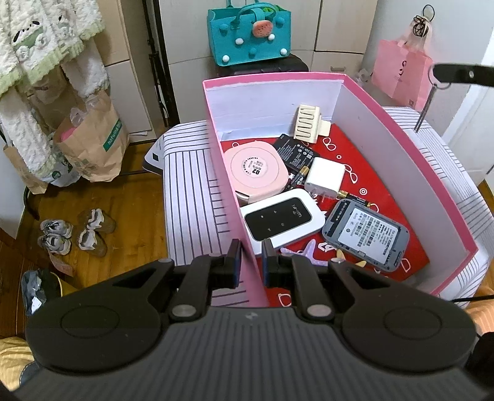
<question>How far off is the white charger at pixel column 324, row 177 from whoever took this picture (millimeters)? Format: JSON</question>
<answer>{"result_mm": 270}</answer>
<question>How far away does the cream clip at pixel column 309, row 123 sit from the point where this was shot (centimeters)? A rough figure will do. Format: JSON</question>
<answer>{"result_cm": 30}</answer>
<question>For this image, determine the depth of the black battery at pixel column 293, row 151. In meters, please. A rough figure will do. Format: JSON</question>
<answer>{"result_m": 0.31}</answer>
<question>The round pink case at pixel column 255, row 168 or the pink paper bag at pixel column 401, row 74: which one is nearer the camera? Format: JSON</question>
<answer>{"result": "round pink case"}</answer>
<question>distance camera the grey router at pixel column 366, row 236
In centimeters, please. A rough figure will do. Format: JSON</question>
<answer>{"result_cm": 23}</answer>
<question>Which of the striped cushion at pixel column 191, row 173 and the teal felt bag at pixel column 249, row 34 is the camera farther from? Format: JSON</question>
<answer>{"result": "teal felt bag"}</answer>
